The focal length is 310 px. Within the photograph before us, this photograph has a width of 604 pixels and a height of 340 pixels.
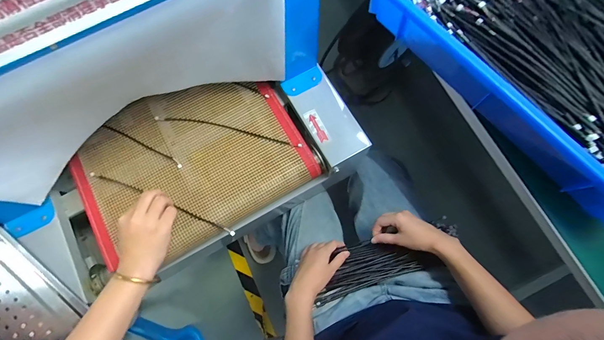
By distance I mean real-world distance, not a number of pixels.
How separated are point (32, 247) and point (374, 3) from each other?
0.649m

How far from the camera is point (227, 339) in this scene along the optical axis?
1.017 meters

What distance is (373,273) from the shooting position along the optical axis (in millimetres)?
558

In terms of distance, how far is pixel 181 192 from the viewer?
1.737ft

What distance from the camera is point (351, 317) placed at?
20.92 inches

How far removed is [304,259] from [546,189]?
1.226ft

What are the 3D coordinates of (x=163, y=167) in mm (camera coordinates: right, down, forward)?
(-248, -4, 546)

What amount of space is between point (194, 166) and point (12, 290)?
0.333 meters

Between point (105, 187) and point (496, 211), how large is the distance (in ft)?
3.469

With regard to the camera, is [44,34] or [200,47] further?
[200,47]

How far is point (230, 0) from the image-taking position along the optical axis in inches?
15.19

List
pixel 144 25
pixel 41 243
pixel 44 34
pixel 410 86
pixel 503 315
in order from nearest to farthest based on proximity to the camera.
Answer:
pixel 44 34, pixel 144 25, pixel 503 315, pixel 41 243, pixel 410 86

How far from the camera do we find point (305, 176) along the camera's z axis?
544mm

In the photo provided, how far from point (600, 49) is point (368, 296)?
49.5cm

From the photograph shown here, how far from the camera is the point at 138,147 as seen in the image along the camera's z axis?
1.834 ft

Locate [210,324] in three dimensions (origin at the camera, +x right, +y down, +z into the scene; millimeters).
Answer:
(-309, 525, 1036)

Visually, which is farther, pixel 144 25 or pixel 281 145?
pixel 281 145

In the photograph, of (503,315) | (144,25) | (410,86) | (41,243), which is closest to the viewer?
(144,25)

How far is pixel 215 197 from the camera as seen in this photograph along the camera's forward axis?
537 mm

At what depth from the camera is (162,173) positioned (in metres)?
0.541

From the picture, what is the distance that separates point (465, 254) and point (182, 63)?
551mm

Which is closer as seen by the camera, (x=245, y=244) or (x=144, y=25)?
(x=144, y=25)

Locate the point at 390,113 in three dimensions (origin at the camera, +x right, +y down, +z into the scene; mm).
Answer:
(347, -223, 1200)
